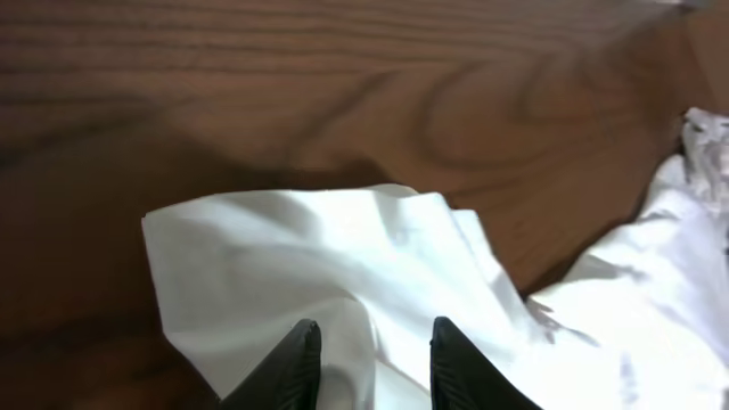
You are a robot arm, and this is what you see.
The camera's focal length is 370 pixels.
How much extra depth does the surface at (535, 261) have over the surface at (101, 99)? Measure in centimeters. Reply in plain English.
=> 11.4 centimetres, approximately.
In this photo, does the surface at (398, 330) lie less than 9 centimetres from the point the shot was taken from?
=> no
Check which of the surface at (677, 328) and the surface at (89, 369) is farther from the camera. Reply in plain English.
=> It would be the surface at (677, 328).
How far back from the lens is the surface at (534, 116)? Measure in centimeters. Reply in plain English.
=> Depth: 28.4 centimetres.
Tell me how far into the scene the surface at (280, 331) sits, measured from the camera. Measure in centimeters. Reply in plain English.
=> 12.2 centimetres or so.
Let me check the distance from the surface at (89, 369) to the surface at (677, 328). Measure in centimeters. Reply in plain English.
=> Somewhere around 42.2 centimetres.
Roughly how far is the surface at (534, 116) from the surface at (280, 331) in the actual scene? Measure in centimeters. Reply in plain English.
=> Approximately 25.1 centimetres.
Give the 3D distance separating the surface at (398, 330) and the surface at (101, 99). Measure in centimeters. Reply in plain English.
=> Somewhere around 13.3 centimetres.
